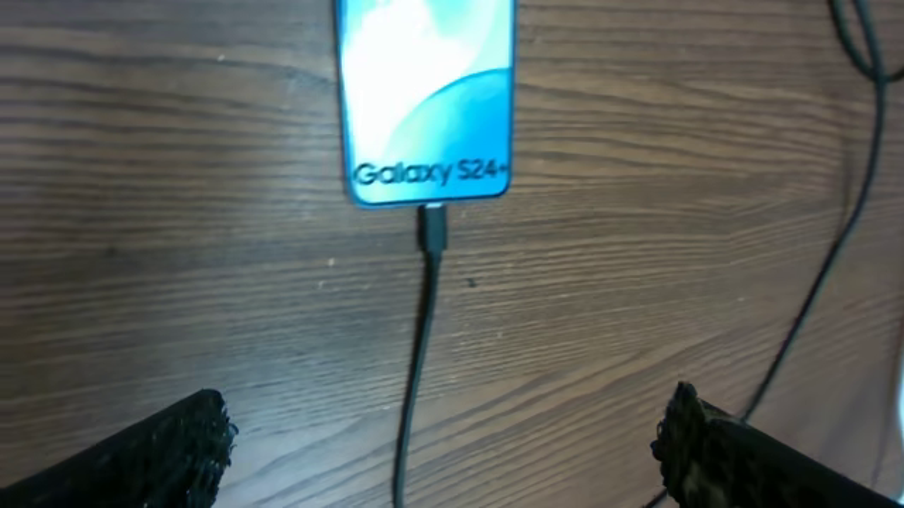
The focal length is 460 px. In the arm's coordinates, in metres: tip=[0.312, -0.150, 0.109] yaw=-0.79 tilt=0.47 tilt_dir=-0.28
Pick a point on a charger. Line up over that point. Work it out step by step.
Charger: pixel (420, 352)
Where the gripper would land: (340, 275)
Gap right in the image: about 0.036 m
Gap up in the image: about -0.042 m
Image right, in the arm's axes = (cos(yaw), sin(yaw)) = (cos(-0.79), sin(-0.79)) = (0.704, -0.710)
Image up, in the arm's axes = (-sin(yaw), cos(yaw)) = (0.710, 0.704)
Move = gap right * image right + gap up * image up = 0.036 * (0.704, -0.710) + (-0.042) * (0.710, 0.704) = (-0.004, -0.055) m
Target = tip + move = (0.312, -0.150) + (-0.004, -0.055) = (0.308, -0.205) m
Length of the move = sqrt((-0.004)^2 + (-0.055)^2) = 0.055 m
Lined up to begin with (within 0.02 m)? 0.055 >= 0.02, so no
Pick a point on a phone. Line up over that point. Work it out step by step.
Phone: pixel (424, 98)
Where the gripper would land: (340, 275)
Gap right in the image: about 0.036 m
Gap up in the image: about 0.074 m
Image right, in the arm's axes = (cos(yaw), sin(yaw)) = (cos(-0.79), sin(-0.79)) = (0.704, -0.710)
Image up, in the arm's axes = (-sin(yaw), cos(yaw)) = (0.710, 0.704)
Move = gap right * image right + gap up * image up = 0.036 * (0.704, -0.710) + 0.074 * (0.710, 0.704) = (0.078, 0.027) m
Target = tip + move = (0.312, -0.150) + (0.078, 0.027) = (0.390, -0.123) m
Length of the move = sqrt(0.078^2 + 0.027^2) = 0.083 m
Lined up to begin with (within 0.02 m)? 0.083 >= 0.02, so no
